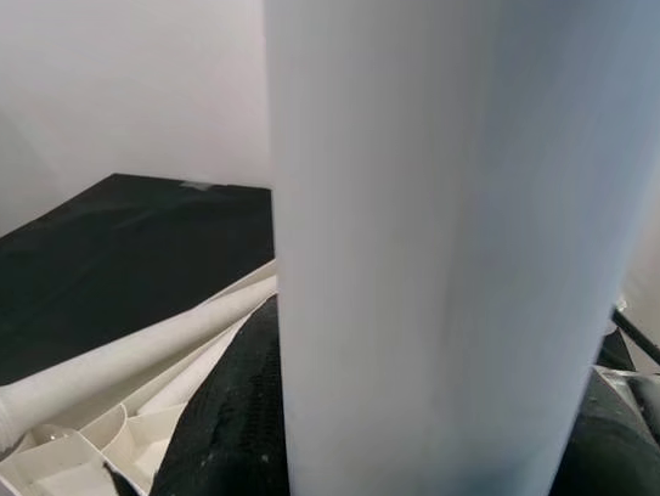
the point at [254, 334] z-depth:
7.8 centimeters
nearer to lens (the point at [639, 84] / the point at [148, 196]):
the point at [639, 84]
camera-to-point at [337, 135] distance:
5.2 centimeters
